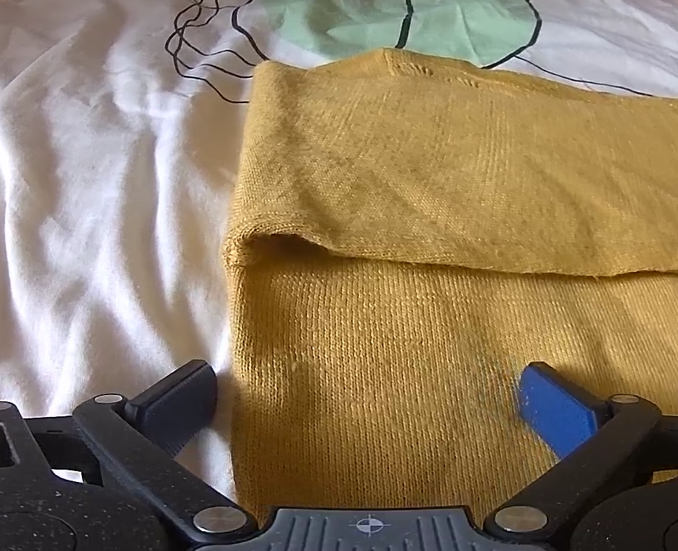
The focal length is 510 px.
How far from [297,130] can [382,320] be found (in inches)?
3.57

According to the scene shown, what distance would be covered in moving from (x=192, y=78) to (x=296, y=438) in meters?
0.204

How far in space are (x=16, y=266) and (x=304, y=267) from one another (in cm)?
10.3

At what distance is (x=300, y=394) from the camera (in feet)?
0.421

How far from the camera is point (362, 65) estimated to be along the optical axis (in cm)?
25.6

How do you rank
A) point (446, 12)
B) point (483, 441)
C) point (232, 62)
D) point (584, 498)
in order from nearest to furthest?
point (584, 498), point (483, 441), point (232, 62), point (446, 12)

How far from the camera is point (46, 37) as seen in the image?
288 mm

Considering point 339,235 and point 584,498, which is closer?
point 584,498

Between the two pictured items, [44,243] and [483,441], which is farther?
[44,243]

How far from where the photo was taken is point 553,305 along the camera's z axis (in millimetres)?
149

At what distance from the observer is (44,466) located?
2.62 inches

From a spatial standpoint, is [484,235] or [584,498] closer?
[584,498]

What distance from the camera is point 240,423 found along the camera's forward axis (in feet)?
0.399

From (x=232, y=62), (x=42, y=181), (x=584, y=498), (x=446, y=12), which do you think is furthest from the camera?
(x=446, y=12)

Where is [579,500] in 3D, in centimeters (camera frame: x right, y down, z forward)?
(3.4, 3.3, 6.2)

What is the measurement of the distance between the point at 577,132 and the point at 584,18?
0.205 m

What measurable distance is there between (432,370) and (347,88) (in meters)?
0.152

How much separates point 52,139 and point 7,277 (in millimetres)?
85

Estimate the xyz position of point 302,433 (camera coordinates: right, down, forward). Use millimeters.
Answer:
(-9, 39, 121)

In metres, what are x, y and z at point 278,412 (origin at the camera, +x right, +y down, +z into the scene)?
(-0.015, 0.034, 0.124)

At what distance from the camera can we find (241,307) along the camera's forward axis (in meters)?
0.142

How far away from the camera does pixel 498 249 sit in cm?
15.6

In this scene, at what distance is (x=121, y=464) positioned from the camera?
0.074 metres
